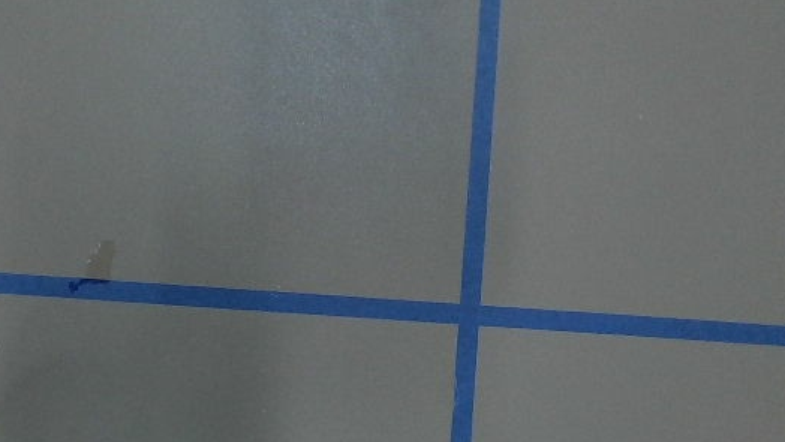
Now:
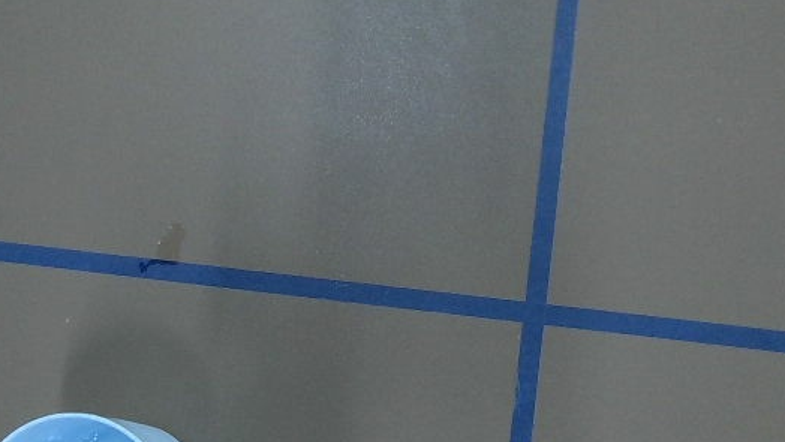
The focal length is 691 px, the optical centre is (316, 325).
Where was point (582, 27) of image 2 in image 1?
[505, 26]
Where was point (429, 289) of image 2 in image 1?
[365, 296]
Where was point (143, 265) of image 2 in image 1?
[73, 285]
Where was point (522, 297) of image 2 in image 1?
[456, 299]
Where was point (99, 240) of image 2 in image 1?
[25, 261]
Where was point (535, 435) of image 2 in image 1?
[475, 434]
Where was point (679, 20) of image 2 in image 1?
[599, 16]
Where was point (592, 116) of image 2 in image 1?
[518, 115]
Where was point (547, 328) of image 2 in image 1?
[482, 329]
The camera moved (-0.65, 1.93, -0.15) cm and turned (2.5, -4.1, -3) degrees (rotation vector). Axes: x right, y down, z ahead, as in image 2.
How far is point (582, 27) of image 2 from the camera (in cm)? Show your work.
Match in image 1: (505, 26)
Lens distortion: small
Corrected for the turn = (505, 26) rotated by (-2.5, 4.1, 3) degrees = (570, 66)
Disparity in y = 66 - 27 = 39 px
Pixels from centre = 66 - 325 = -259 px
Depth = (focal length × move down - pixels from centre × move ahead) / disparity = (691 × 1.93 - (-259) × (-0.15)) / 39 = (1333.63 - 38.85) / 39 = 1294.78 / 39 = 33.2 cm
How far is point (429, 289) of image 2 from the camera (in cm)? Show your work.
Match in image 1: (365, 296)
Lens distortion: small
Corrected for the turn = (365, 296) rotated by (-2.5, 4.1, 3) degrees = (416, 330)
Disparity in y = 330 - 289 = 41 px
Pixels from centre = 330 - 325 = 5 px
Depth = (focal length × move down - pixels from centre × move ahead) / disparity = (691 × 1.93 - 5 × (-0.15)) / 41 = (1333.63 - (-0.75)) / 41 = 1334.38 / 41 = 32.5 cm
